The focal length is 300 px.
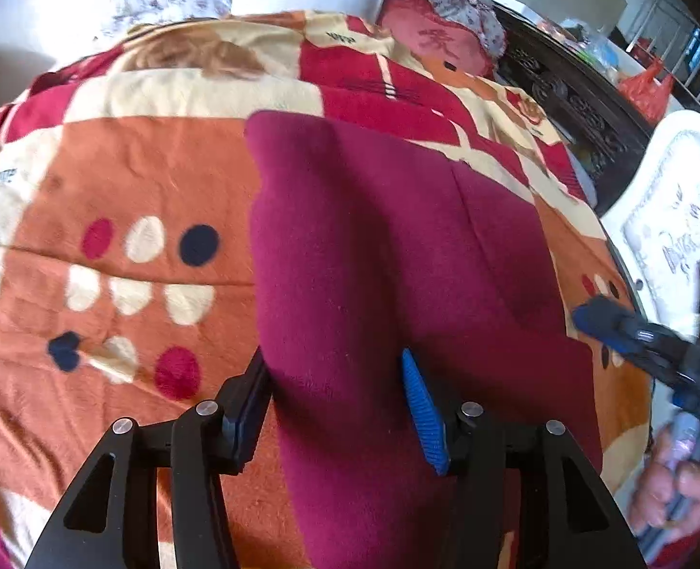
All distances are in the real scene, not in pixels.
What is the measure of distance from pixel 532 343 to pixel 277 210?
141mm

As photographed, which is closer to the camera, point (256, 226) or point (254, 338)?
point (256, 226)

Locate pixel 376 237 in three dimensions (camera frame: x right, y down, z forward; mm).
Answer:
(12, -22, 137)

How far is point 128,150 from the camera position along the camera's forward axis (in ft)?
0.592

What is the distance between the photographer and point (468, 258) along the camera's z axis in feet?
0.481

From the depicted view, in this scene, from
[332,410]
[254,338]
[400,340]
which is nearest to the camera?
[332,410]

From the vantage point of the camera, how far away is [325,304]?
11.0cm

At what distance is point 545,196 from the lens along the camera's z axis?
32.8 centimetres

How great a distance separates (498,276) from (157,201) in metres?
0.233

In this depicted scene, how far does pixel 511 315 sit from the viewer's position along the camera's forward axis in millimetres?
140

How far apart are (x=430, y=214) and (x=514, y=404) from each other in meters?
0.105

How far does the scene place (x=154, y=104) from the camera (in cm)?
18.5

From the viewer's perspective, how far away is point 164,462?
5.9 centimetres

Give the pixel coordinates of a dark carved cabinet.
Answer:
(577, 107)

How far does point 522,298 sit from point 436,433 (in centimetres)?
11.0

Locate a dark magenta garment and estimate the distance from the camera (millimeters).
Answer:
(389, 266), 134 millimeters

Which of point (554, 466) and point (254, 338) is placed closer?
point (554, 466)

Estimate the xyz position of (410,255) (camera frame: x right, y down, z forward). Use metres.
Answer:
(0.029, -0.014, 0.140)

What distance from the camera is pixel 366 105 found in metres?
0.235
